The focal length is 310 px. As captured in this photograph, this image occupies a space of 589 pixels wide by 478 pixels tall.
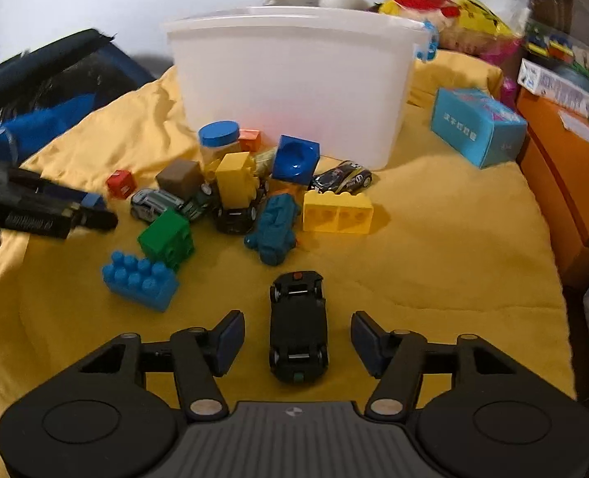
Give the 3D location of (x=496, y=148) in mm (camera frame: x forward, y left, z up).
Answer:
(288, -232, 106)

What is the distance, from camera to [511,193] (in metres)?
0.254

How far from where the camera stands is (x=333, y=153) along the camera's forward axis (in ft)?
0.938

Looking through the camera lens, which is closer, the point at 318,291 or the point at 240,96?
the point at 318,291

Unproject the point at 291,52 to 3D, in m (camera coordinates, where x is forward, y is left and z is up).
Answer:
(0.225, 0.003, 0.157)

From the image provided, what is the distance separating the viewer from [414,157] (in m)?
0.302

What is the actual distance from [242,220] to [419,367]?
167 mm

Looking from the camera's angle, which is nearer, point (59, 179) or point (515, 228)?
point (515, 228)

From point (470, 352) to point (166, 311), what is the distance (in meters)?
0.165

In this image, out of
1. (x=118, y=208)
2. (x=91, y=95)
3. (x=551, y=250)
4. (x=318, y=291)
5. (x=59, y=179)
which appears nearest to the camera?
(x=318, y=291)

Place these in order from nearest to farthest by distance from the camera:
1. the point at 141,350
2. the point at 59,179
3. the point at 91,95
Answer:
1. the point at 141,350
2. the point at 59,179
3. the point at 91,95

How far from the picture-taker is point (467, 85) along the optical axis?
13.42 inches

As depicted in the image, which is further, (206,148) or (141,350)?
(206,148)

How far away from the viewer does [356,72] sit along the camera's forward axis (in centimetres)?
21.8

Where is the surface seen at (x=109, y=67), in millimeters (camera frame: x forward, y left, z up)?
(651, 521, 486)

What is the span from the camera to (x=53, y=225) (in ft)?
0.511

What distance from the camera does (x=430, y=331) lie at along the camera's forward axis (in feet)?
0.529

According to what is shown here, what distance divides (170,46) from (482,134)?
1.166 ft

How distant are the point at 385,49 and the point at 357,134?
0.282ft

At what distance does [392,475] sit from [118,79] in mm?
1023

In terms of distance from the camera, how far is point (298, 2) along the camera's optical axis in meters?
0.546

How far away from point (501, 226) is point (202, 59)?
322 millimetres

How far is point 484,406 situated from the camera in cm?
4.9
